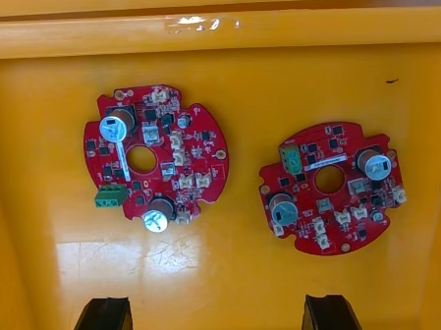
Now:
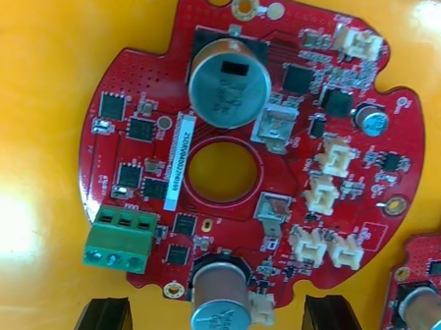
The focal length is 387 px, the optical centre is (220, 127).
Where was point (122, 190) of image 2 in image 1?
[107, 177]
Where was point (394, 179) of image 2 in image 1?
[212, 142]
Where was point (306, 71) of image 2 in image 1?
[152, 110]
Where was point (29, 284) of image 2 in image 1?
[90, 228]
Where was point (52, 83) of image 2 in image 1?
[69, 143]
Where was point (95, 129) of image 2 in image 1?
[89, 155]
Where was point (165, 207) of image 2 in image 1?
[126, 180]
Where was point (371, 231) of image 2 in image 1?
[217, 169]
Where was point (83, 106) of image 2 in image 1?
[83, 148]
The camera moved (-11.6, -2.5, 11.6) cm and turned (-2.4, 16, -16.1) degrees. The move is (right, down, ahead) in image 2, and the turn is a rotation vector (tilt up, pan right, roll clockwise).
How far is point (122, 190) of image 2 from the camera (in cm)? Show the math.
Same point in image 1: (107, 177)
Lens distortion: small
With the camera's turn undone = (107, 177) rotated by (2.4, -16, 16.1) degrees = (-31, 112)
Disparity in x = -31 - 122 = -153 px
Pixels from centre = -31 - 220 = -251 px
Depth = (focal length × move right - pixels from centre × move ahead) / disparity = (387 × (-11.6) - (-251) × 11.6) / (-153) = (-4489.2 - (-2911.6)) / (-153) = -1577.6 / (-153) = 10.3 cm
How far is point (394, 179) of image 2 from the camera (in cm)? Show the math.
Same point in image 1: (212, 142)
Lens distortion: small
With the camera's turn undone = (212, 142) rotated by (2.4, -16, 16.1) degrees = (100, 108)
Disparity in x = 100 - 394 = -294 px
Pixels from centre = 100 - 220 = -120 px
Depth = (focal length × move right - pixels from centre × move ahead) / disparity = (387 × (-11.6) - (-120) × 11.6) / (-294) = (-4489.2 - (-1392)) / (-294) = -3097.2 / (-294) = 10.5 cm
